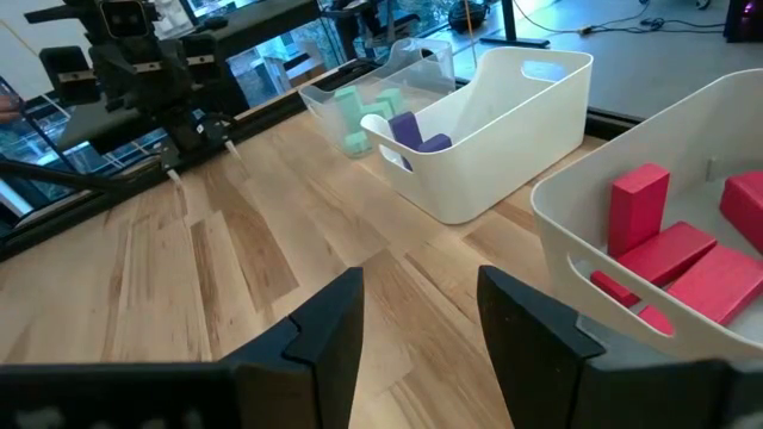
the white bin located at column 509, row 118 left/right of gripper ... right
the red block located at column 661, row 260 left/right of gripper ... right
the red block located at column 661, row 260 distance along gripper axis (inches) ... 4.6
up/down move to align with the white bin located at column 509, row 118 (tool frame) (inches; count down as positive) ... -0.8
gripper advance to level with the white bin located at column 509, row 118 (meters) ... 0.223
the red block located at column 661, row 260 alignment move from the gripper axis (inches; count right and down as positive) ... [6.2, 2.1]
